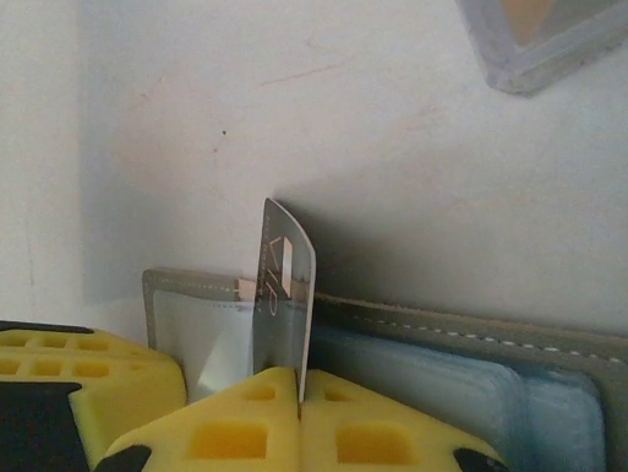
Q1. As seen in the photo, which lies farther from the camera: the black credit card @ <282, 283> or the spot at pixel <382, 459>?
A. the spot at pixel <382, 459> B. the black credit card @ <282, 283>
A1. B

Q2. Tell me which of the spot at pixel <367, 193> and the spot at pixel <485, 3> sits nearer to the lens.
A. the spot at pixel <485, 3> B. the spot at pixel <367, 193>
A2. A

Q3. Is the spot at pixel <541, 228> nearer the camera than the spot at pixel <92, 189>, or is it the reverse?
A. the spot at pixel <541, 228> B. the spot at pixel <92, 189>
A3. A

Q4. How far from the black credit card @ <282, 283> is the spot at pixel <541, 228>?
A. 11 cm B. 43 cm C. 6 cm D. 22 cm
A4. C

